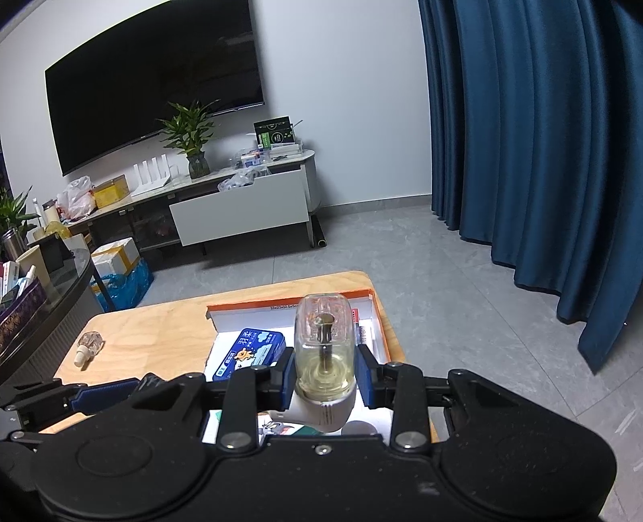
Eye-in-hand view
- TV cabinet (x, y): (240,209)
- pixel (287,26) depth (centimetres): 113.5
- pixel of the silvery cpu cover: Not in view.
